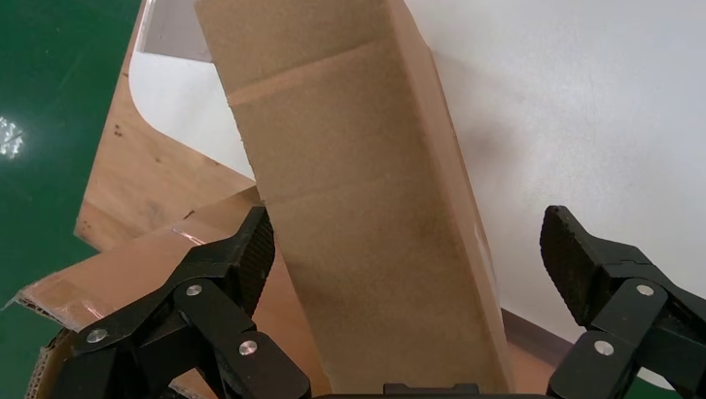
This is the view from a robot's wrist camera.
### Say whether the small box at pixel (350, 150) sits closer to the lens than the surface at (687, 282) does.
yep

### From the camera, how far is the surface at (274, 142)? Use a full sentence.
From where the picture was taken, the surface at (274, 142) is about 12.7 centimetres away.

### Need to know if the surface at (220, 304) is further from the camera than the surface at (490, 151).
nope

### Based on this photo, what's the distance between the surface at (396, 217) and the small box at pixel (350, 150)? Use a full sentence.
From the surface at (396, 217) to the small box at pixel (350, 150) it is 2.4 centimetres.

